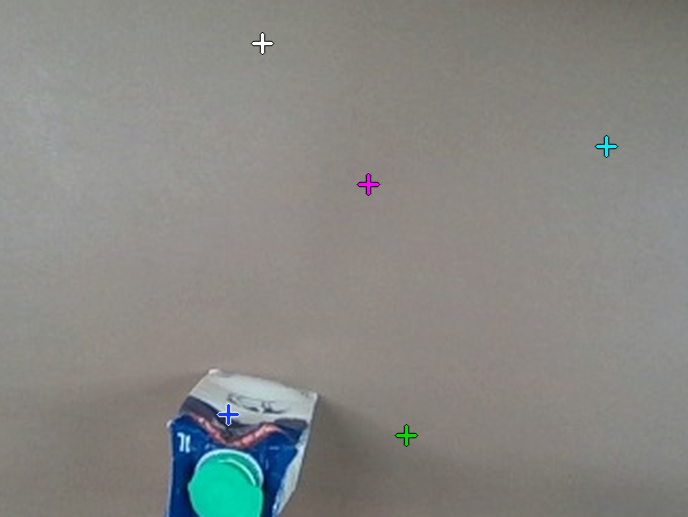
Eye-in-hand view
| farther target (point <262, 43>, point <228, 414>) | Point <262, 43> |
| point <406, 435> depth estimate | 545 millimeters |
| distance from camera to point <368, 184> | 548 millimeters |
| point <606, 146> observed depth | 549 millimeters |
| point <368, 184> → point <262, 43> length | 114 millimeters |
